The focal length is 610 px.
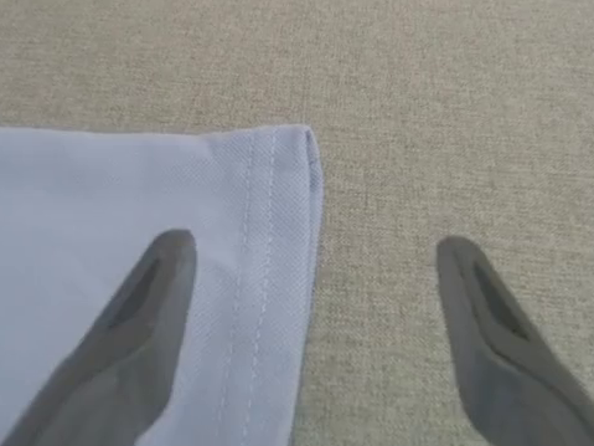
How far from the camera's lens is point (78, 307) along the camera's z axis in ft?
0.487

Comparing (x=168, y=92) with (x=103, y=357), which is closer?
(x=103, y=357)

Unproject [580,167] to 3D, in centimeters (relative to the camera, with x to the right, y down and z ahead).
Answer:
(8.4, -1.6, 18.0)

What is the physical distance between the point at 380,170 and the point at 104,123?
0.285 feet

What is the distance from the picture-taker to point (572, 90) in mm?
203

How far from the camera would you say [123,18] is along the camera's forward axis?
9.11 inches

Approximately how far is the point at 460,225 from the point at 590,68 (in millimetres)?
92

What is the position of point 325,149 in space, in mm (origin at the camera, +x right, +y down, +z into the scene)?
(9, -22, 183)

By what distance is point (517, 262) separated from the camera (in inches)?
6.22

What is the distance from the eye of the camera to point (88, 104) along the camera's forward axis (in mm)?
196

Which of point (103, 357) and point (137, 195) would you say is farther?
point (137, 195)

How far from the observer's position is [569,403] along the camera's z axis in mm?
75

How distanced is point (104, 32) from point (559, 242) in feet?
0.562

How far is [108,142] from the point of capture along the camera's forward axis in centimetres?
17.9

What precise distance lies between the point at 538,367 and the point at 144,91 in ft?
0.520

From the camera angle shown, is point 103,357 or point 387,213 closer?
point 103,357

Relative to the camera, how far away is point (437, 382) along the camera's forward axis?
0.139 m

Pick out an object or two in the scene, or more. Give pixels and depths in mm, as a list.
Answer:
- hem (274, 271): 154 mm
